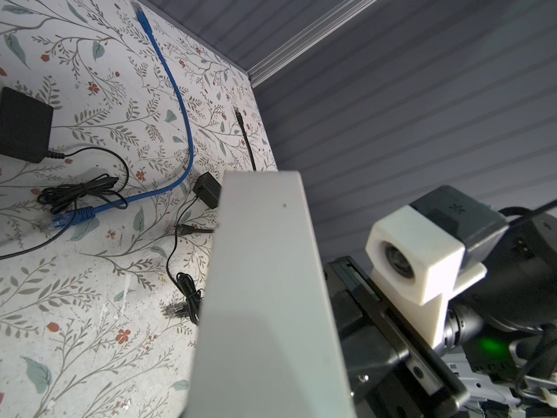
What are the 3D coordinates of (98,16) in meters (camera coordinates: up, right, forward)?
(0.255, -0.256, 0.313)

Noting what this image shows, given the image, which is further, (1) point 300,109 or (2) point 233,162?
(1) point 300,109

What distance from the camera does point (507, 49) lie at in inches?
22.56

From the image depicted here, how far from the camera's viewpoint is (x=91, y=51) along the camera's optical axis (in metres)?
0.29

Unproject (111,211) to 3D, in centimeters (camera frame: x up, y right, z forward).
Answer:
(-0.3, -19.4, 25.6)

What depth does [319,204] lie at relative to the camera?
2.559ft

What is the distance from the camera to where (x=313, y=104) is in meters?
0.75

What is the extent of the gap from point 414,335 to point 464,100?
2.197 ft

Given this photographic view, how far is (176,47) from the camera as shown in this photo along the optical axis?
0.45 m

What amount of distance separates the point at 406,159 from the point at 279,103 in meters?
0.42

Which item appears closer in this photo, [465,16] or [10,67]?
[10,67]

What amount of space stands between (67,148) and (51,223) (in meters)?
0.08

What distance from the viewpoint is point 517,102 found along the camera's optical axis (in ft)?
1.90

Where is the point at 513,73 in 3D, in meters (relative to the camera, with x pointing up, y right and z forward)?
(0.286, 0.526, 0.574)

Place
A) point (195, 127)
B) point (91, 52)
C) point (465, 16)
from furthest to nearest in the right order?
1. point (465, 16)
2. point (195, 127)
3. point (91, 52)

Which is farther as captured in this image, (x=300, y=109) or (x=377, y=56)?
(x=300, y=109)

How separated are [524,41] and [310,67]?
0.48 meters

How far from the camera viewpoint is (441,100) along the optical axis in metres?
0.63

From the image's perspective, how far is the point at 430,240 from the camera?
10.5cm

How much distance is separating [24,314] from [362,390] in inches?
10.22

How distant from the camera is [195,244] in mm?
356

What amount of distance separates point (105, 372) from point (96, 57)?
35.3 cm

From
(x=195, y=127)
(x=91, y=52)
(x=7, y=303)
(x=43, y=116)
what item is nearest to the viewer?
(x=7, y=303)
